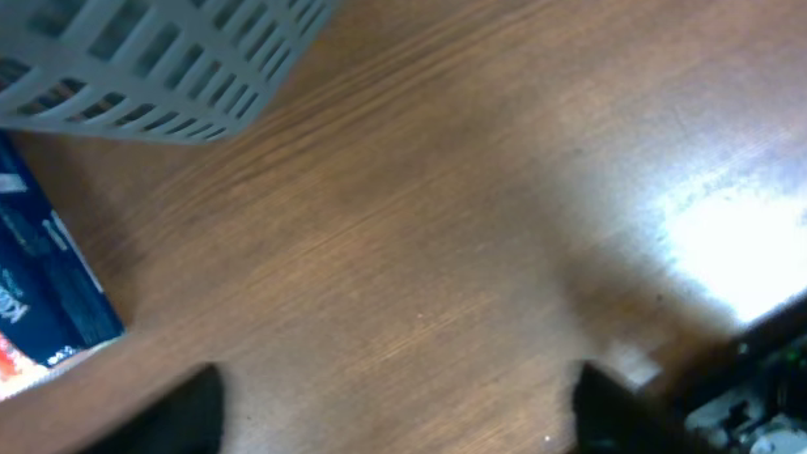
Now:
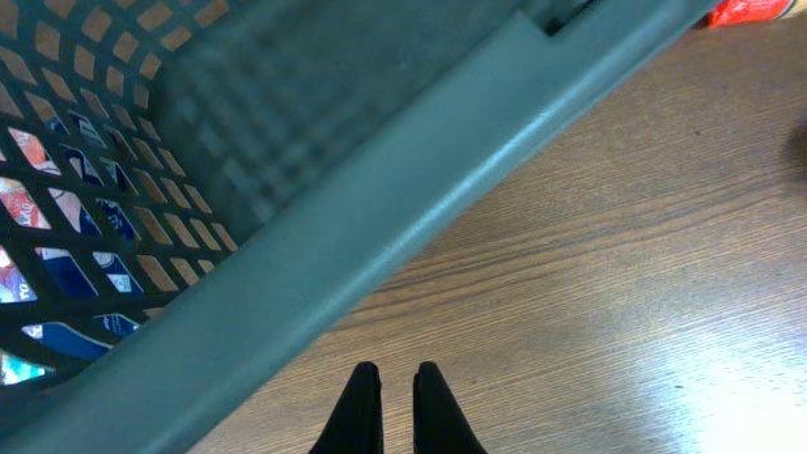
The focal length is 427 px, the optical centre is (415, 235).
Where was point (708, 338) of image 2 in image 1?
[599, 100]
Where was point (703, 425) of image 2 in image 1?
[603, 180]
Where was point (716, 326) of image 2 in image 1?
[604, 87]
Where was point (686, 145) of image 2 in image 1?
out of view
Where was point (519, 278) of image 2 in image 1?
[414, 84]
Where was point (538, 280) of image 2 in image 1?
[433, 82]
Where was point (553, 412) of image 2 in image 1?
[471, 202]
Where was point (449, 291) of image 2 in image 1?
[349, 113]
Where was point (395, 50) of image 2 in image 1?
out of view
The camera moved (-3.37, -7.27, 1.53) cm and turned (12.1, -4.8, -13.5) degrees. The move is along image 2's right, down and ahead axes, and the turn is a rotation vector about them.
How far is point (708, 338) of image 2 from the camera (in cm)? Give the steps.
In image 1: (599, 100)
Lens distortion: small
With the camera's turn undone = (599, 100) rotated by (-12.1, 4.8, 13.5) degrees = (653, 240)
Parallax in y = 240 - 338 = -98 px
Pixels from centre = 240 - 235 = 5 px
Depth = (focal length · move down - pixels from centre · move ahead) / parallax = (427 · (-7.27) - 5 · 1.53) / (-98) = (-3104.29 - 7.65) / (-98) = -3111.94 / (-98) = 31.8 cm
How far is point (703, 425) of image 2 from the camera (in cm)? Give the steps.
In image 1: (603, 180)
Lens distortion: small
With the camera's turn undone = (603, 180) rotated by (-12.1, 4.8, 13.5) degrees = (646, 321)
Parallax in y = 321 - 425 = -104 px
Pixels from centre = 321 - 235 = 86 px
Depth = (focal length · move down - pixels from centre · move ahead) / parallax = (427 · (-7.27) - 86 · 1.53) / (-104) = (-3104.29 - 131.58) / (-104) = -3235.87 / (-104) = 31.1 cm
